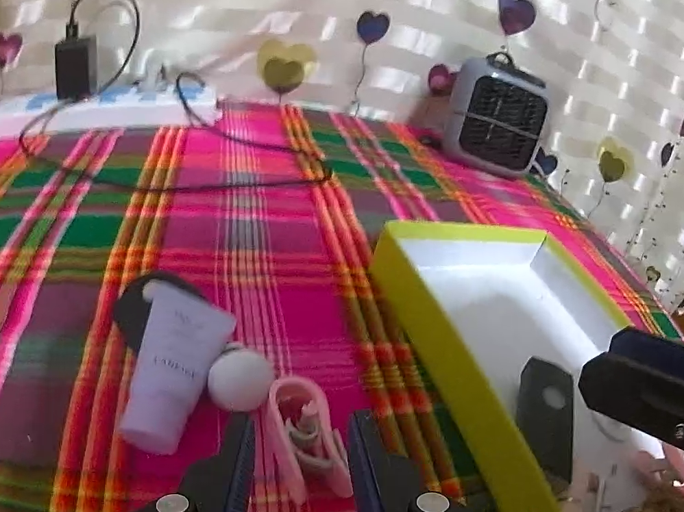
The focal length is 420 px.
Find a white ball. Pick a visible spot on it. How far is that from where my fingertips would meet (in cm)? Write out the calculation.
Where the fingertips would meet: at (297, 426), depth ≈ 13.1 cm
White ball: at (239, 382), depth ≈ 15.5 cm
Ahead = object depth - fingertip depth = 15.5 - 13.1 = 2.4 cm
Right of the fingertips ≈ -2.2 cm
Down from the fingertips ≈ -1.0 cm
Straight-line distance = sqrt(ahead^2 + right^2 + down^2) = sqrt(2.4^2 + (-2.2)^2 + (-1.0)^2) = 3.4 cm
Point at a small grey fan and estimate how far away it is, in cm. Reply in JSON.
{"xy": [498, 115], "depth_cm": 38.9}
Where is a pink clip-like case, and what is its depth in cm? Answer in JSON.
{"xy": [303, 440], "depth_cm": 15.0}
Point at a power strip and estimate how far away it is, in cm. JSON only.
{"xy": [101, 115], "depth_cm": 34.9}
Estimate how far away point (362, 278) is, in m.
0.24
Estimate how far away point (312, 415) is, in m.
0.15
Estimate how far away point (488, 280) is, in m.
0.27
